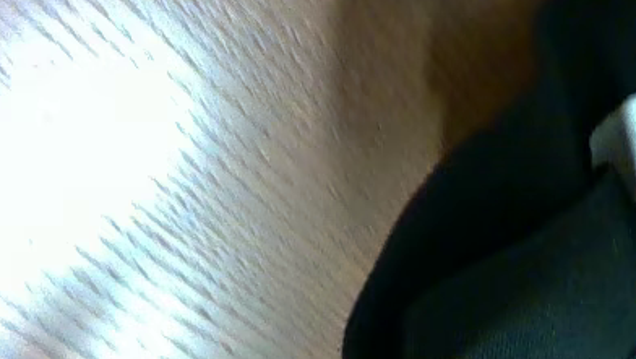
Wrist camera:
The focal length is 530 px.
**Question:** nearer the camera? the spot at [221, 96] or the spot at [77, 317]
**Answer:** the spot at [221, 96]

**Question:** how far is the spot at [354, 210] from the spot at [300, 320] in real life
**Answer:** roughly 40 millimetres

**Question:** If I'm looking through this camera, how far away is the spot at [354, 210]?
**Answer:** roughly 148 millimetres

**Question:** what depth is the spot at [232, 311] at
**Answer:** roughly 159 millimetres

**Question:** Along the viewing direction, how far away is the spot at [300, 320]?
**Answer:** roughly 161 millimetres

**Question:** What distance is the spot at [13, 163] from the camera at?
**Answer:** roughly 140 millimetres

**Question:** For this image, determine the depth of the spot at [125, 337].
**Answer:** roughly 160 millimetres

